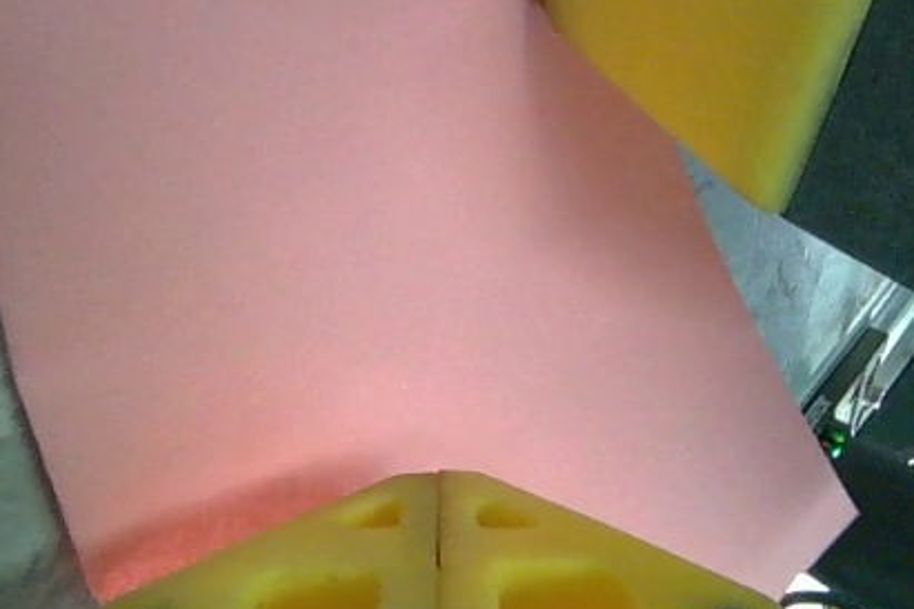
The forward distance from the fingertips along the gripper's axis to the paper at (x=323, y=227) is 1.6 cm.
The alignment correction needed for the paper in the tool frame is 1.2 cm to the left and 2.7 cm up.
